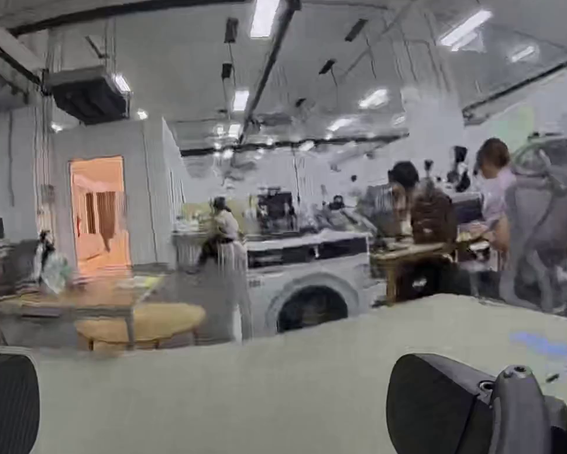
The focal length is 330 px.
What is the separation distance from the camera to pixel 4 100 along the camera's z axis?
3.95 m

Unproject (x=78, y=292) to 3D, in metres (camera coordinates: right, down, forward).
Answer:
(-0.798, 0.281, 1.139)

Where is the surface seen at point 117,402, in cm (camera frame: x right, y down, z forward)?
(-36.6, 42.9, 65.5)

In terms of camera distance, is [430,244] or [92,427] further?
[430,244]

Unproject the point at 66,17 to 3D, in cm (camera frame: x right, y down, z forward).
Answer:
(-257.1, -261.0, 293.1)

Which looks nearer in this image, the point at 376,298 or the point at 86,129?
the point at 376,298

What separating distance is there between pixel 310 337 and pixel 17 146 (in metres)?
6.16

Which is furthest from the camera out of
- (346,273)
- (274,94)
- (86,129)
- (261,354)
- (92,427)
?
(274,94)

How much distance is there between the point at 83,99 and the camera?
14.783 feet

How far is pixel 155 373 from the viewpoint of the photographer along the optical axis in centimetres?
84.3

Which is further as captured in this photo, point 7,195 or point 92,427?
point 7,195

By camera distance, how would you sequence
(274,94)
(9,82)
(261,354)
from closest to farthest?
1. (261,354)
2. (9,82)
3. (274,94)

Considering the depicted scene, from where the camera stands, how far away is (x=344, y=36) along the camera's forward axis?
7.41 meters

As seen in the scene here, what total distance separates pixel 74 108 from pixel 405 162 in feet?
17.08

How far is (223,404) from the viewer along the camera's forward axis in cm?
68.9

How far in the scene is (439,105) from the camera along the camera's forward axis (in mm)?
6250

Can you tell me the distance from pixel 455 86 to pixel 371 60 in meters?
2.12

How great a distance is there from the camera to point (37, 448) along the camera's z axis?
416 mm

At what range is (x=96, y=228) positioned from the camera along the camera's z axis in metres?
5.65

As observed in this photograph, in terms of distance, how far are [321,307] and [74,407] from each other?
1.18 m

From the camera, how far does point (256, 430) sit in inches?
23.07

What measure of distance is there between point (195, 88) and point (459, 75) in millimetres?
6388

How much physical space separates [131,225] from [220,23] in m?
4.70
